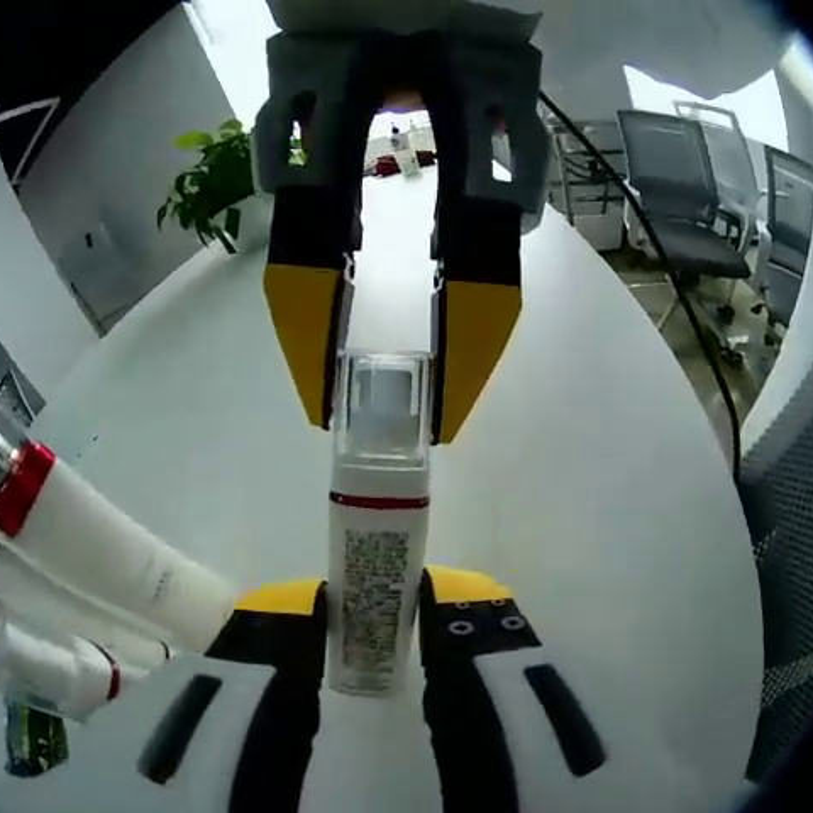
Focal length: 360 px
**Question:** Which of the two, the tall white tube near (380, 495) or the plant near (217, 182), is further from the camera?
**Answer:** The plant

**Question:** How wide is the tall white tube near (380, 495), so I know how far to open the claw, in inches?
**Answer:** Approx. 1.0 in

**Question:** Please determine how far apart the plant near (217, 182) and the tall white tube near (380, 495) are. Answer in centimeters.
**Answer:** Approx. 79.5 cm

